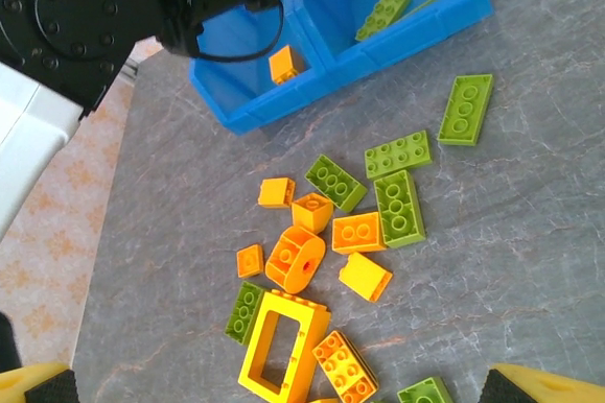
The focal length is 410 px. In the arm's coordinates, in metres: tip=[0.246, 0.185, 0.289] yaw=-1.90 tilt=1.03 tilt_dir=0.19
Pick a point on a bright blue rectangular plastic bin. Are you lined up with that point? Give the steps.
Bright blue rectangular plastic bin: at (251, 111)
Spot straight below the gripper: (521, 386)
Gap right in the picture ≈ -0.212 m
Gap up in the picture ≈ 0.307 m
Picture right, in the arm's axes = (cos(yaw), sin(yaw)) = (cos(-1.90), sin(-1.90)) = (-0.323, -0.946)
Picture up, in the arm's axes = (-sin(yaw), cos(yaw)) = (0.946, -0.323)
Move = gap right · picture right + gap up · picture up = -0.212 · (-0.323, -0.946) + 0.307 · (0.946, -0.323) = (0.359, 0.101) m
Goal = tip + move = (0.246, 0.185) + (0.359, 0.101) = (0.605, 0.286) m
Distance to move = √(0.359² + 0.101²) = 0.373 m
Lined up (within 0.02 m)? 0.373 ≥ 0.02, so no
